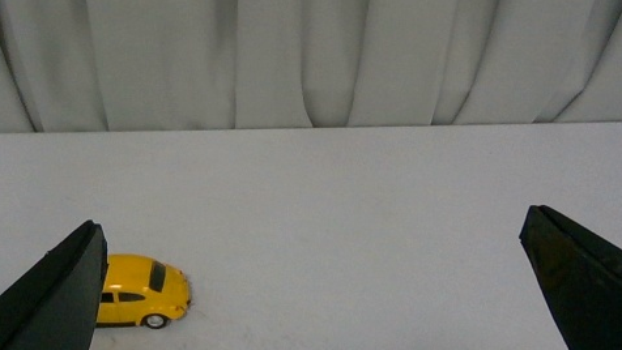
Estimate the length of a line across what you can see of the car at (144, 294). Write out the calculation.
True span ≈ 4.5 cm
Opposite edges: (143, 324), (146, 257)
Span in the image = √((146 - 143)² + (324 - 257)²) = 67 px
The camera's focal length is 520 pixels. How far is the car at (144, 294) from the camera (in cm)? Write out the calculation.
Distance = focal length · true span / span in the image = 520 · 4.5 / 67 = 34.9 cm
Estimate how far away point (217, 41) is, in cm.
52.2
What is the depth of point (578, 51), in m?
0.531
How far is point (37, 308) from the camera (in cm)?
7.9
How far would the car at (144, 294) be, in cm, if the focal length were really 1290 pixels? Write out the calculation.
Distance = focal length · true span / span in the image = 1290 · 4.5 / 67 = 86.6 cm
